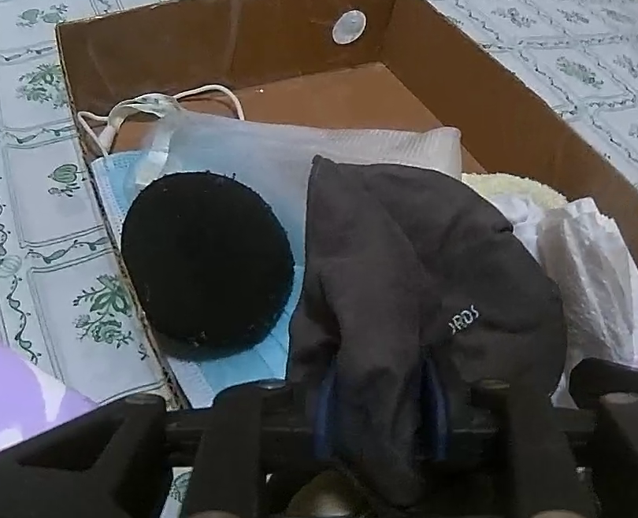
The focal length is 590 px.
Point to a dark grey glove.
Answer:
[403, 285]

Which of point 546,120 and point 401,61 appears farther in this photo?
point 401,61

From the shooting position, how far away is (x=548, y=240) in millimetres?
182

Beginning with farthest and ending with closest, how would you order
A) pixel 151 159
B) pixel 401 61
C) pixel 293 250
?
pixel 401 61 → pixel 151 159 → pixel 293 250

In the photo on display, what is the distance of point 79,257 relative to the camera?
24.8 centimetres

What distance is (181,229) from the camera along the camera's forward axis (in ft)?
0.724

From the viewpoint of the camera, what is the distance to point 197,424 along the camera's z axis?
0.093 m

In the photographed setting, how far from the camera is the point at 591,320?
0.177 meters

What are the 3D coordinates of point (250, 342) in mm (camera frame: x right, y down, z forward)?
(-24, 29, 203)

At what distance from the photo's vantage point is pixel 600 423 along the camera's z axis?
8.6 centimetres

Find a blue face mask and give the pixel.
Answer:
[238, 371]

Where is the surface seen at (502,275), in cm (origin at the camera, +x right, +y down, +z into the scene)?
(5.5, 0.5, 17.0)

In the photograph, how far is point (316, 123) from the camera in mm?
326

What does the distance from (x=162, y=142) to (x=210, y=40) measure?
7.3 cm

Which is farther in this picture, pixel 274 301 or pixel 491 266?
pixel 274 301

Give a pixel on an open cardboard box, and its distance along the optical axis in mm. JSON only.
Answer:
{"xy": [482, 57], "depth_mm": 294}

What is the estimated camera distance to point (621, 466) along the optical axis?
73mm

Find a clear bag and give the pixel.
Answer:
[230, 151]

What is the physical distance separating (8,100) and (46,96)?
0.96 inches

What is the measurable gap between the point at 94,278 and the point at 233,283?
0.072m

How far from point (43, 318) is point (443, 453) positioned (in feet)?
0.614
